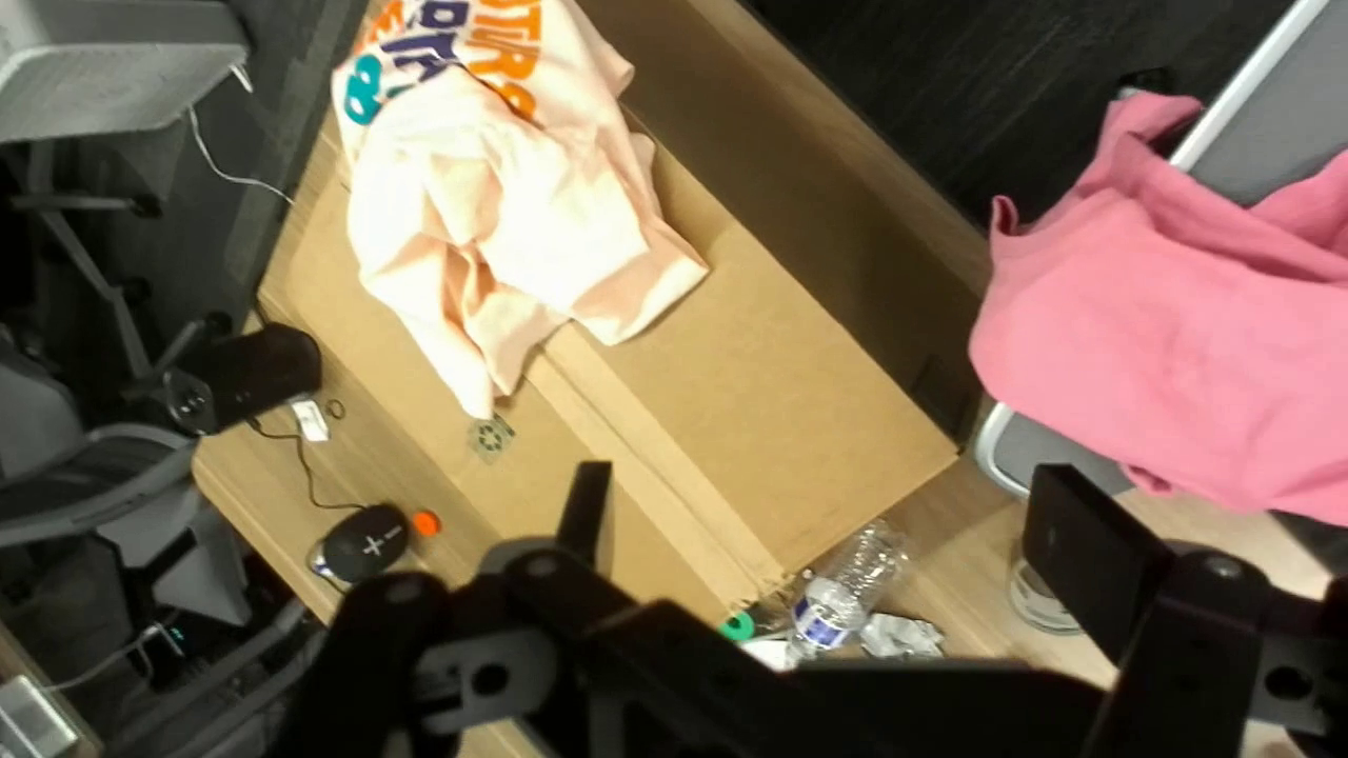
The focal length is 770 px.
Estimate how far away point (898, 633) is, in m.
0.821
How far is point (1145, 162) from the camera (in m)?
0.304
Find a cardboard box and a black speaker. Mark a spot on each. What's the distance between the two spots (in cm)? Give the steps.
Cardboard box: pixel (765, 438), depth ≈ 51.0 cm
Black speaker: pixel (250, 372), depth ≈ 103.7 cm
Gap across the image ≈ 63.3 cm
Depth gap = 103.7 - 51.0 = 52.7 cm
Distance = sqrt(gap across the image^2 + depth gap^2) = sqrt(63.3^2 + 52.7^2) = 82.4 cm
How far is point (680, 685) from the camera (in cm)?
8.3
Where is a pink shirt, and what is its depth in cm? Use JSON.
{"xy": [1158, 343], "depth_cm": 29.2}
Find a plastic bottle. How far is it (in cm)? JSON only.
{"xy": [845, 591], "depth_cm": 78.8}
